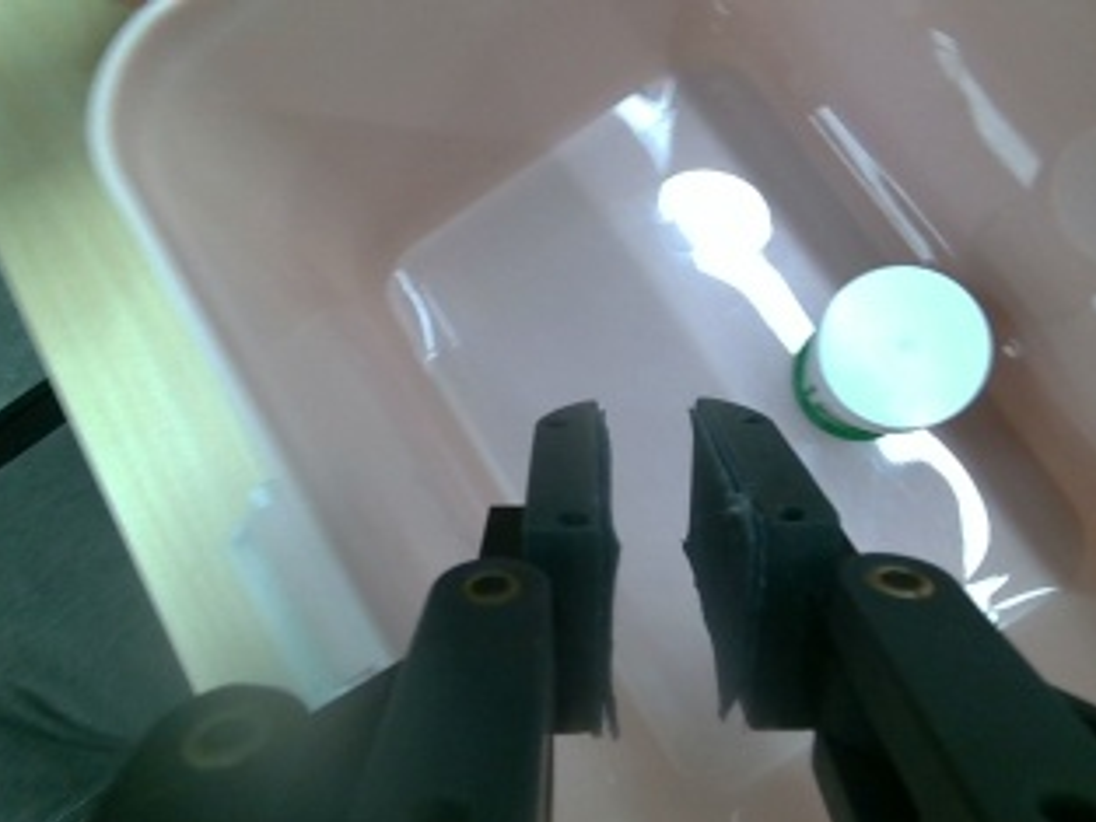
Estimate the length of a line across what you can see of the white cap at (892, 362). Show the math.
True span ≈ 4.0 cm
Edges: (892, 267), (892, 431)
Span in pixels = 431 - 267 = 164 px
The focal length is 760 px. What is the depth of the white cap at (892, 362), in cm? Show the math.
Depth = focal length × true span / span in pixels = 760 × 4.0 / 164 = 18.5 cm
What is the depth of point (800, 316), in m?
0.24
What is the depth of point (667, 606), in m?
0.24
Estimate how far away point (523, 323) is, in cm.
25.5
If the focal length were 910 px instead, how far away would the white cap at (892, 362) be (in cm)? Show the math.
Depth = focal length × true span / span in pixels = 910 × 4.0 / 164 = 22.2 cm
